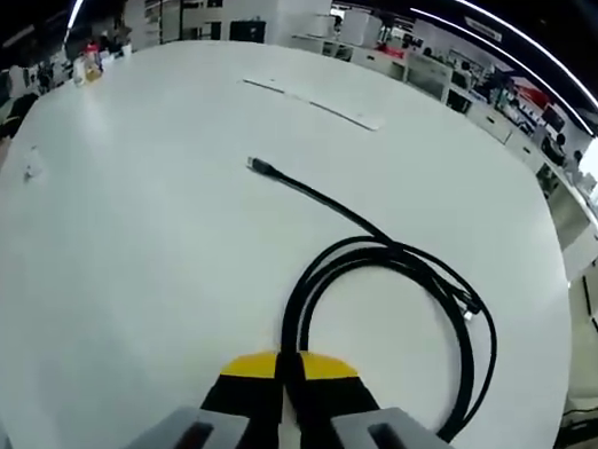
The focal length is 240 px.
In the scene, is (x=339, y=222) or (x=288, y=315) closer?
(x=288, y=315)

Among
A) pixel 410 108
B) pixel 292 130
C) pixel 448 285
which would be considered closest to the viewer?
pixel 448 285

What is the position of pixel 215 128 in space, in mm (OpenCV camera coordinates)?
(-105, -126, 283)

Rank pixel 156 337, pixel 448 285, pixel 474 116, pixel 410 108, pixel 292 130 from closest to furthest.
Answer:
pixel 156 337
pixel 448 285
pixel 292 130
pixel 410 108
pixel 474 116

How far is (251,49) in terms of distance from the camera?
2.741 ft

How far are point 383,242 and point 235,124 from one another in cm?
23.8

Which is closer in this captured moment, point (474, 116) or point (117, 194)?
point (117, 194)

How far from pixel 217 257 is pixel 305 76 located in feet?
1.81

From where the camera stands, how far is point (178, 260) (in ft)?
0.51

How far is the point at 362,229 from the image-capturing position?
0.20 m

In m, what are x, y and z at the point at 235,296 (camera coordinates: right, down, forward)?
(-0.040, 0.045, 0.145)

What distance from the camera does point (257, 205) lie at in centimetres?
20.0

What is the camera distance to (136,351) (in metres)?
0.11

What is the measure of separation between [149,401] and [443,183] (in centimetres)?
37.4

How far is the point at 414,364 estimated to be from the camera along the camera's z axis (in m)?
0.13

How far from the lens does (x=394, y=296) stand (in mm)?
161

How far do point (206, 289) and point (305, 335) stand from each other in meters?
0.07

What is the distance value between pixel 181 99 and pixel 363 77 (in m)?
0.57

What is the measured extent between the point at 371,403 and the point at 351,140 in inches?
11.95

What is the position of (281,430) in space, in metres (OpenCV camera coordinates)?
(-0.008, 0.109, 0.094)

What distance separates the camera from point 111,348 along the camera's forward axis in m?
0.10

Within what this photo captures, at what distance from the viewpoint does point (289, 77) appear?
1.644 ft

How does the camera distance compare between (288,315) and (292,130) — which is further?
(292,130)
